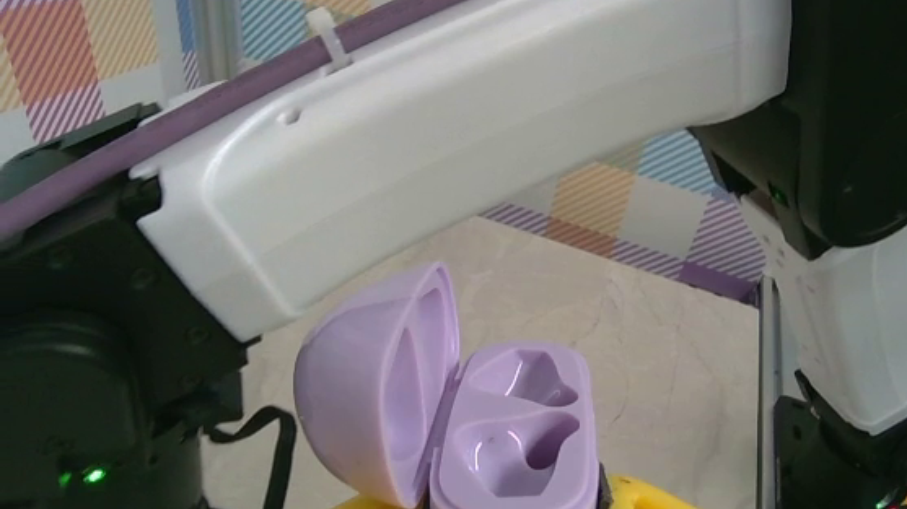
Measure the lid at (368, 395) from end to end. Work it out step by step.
Actual size ≈ 2.7 cm
Edge pixels: (346, 482), (400, 274)
Size in pixels = √((400 - 346)² + (482 - 274)²) = 215 px
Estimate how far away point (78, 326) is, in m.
0.150
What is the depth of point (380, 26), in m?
0.172
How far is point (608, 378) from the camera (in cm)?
56.3
